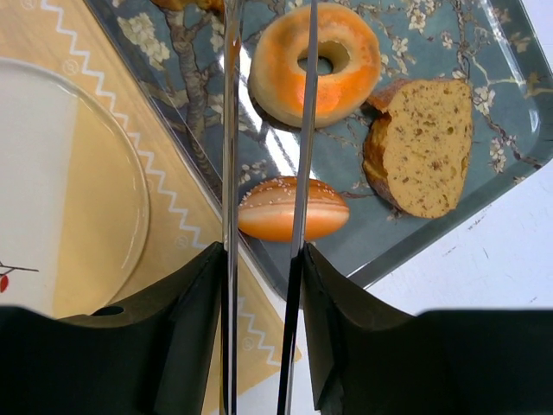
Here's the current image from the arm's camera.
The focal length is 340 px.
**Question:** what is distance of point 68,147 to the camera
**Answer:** ~25.0 centimeters

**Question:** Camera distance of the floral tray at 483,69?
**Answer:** ~30.0 centimeters

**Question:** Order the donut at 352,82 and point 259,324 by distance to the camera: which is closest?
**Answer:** The donut at 352,82

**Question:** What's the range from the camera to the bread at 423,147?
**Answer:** ~27.1 centimeters

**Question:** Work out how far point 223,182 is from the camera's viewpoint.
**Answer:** ~27.0 centimeters

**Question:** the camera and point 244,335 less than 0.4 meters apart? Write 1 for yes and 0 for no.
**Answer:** 1

